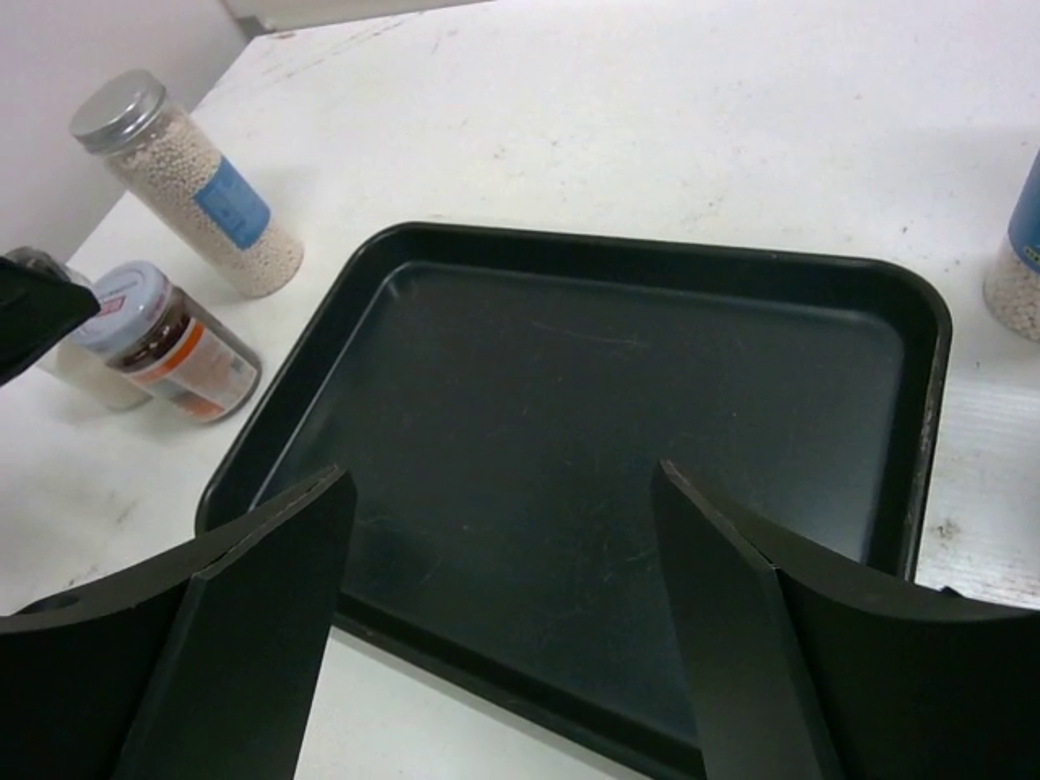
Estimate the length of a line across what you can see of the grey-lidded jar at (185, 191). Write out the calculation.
Physical size ≈ 5.6 cm
Edges: (161, 216), (223, 154)
Apparent size = √((223 - 161)² + (216 - 154)²) = 88 px
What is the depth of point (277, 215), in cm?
52.4
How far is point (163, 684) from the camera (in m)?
0.072
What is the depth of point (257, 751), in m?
0.095
